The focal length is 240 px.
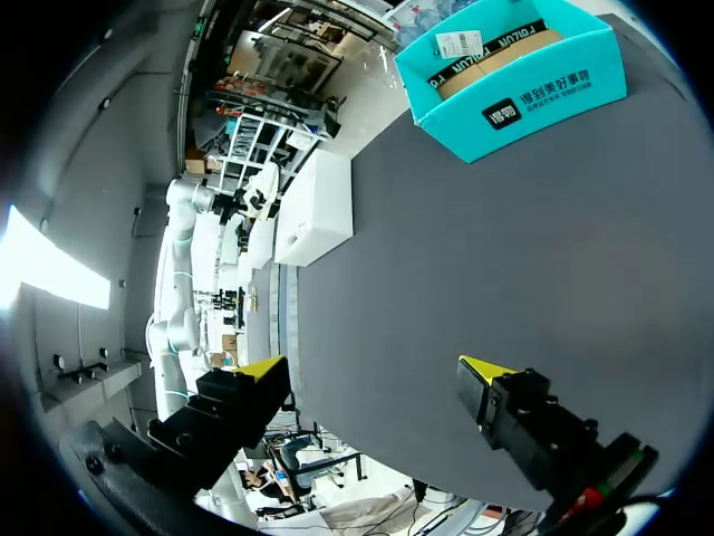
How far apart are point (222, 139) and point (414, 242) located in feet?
12.73

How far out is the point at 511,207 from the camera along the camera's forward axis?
1.095 ft

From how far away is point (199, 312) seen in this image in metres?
1.35

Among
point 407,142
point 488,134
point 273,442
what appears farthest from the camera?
point 273,442

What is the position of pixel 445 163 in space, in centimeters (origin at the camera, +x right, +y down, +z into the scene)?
(15.5, -24.1, 45.1)

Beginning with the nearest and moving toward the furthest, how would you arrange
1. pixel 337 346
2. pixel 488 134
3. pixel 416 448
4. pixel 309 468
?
1. pixel 488 134
2. pixel 416 448
3. pixel 337 346
4. pixel 309 468

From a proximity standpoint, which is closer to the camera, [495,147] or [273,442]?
[495,147]

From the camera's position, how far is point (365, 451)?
55.4 cm

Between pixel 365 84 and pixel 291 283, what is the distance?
9.988 feet

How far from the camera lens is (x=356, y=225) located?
698 mm

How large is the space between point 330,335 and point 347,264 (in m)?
0.25

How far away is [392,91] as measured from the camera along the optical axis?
2.00m

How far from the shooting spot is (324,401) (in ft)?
2.53

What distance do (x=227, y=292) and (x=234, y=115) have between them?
2.85 metres

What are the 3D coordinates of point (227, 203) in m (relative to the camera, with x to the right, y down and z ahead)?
(-0.548, -0.265, 0.722)

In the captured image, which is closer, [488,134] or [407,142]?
[488,134]

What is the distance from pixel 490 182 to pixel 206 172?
5.57 meters

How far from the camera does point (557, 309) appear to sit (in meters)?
0.26

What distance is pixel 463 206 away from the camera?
0.41m

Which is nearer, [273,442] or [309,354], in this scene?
[309,354]

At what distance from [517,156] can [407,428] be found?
1.976ft

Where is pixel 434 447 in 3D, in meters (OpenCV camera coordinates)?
(0.128, 0.364, 0.385)

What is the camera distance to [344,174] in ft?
2.43
